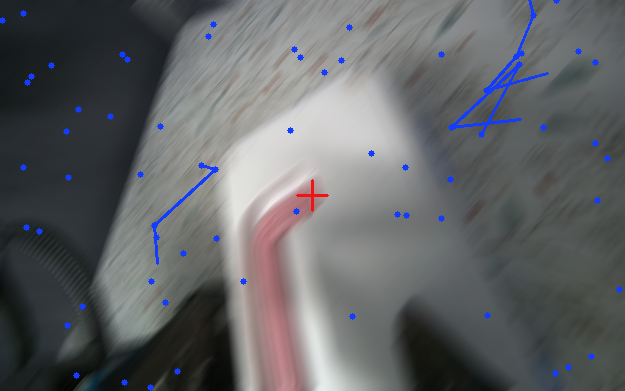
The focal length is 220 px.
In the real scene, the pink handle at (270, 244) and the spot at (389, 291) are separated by 7.6 cm, point to point.
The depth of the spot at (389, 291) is 10.1 cm.
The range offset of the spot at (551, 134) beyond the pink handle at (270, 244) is 3.5 cm.
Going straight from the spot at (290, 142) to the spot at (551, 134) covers 21.5 cm.
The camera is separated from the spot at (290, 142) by 14.6 cm.
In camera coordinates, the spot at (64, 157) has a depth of 48.2 cm.
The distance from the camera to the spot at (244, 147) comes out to 16.7 cm.
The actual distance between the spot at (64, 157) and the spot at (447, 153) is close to 71.8 cm.
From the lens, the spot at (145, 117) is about 59.6 cm away.
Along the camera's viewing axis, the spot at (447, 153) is 21.3 cm out.
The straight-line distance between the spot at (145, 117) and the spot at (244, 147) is 59.5 cm.
